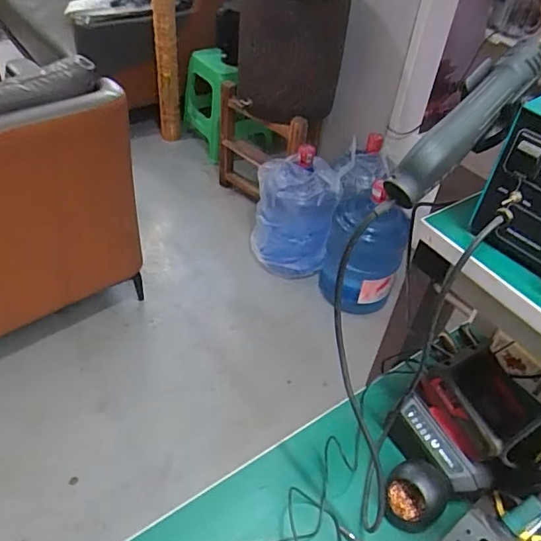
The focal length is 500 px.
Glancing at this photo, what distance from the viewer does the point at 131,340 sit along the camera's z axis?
1.685 m

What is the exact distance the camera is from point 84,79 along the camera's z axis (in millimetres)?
1262

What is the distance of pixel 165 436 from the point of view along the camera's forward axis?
1.439 meters

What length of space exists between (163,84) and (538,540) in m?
2.359

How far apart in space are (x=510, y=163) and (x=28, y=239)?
137.8cm

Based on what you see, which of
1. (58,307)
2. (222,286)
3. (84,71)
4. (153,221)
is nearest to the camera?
(84,71)

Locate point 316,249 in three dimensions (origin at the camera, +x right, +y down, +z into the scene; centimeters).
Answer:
(16.4, -7.7, 179.6)

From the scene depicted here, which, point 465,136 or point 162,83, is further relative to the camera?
point 162,83

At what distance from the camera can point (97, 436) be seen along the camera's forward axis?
1442 mm

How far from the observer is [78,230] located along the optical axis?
1.484 meters

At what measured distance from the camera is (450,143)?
15.88 inches

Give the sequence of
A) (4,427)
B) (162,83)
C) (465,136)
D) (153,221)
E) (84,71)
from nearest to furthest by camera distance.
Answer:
(465,136)
(84,71)
(4,427)
(153,221)
(162,83)

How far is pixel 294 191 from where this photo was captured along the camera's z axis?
169.1 cm

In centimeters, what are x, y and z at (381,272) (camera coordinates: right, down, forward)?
(36.9, 0.6, 166.0)

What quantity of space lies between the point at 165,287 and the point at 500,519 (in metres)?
1.503

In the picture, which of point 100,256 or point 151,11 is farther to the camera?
point 151,11

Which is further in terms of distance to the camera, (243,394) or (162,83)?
(162,83)

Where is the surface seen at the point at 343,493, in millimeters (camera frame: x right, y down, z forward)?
(88, 269, 611)

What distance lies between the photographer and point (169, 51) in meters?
2.296

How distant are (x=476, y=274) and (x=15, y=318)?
1517mm

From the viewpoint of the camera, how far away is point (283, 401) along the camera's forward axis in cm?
151.7

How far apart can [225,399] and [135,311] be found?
1.578 ft

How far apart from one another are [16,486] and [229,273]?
93.4 cm
